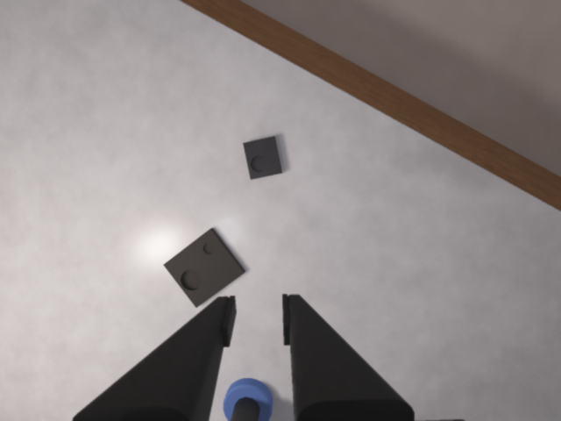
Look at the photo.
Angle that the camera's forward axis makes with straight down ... 6°
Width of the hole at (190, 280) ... 4 centimeters
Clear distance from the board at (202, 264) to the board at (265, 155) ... 11 centimeters
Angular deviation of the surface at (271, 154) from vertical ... 90°
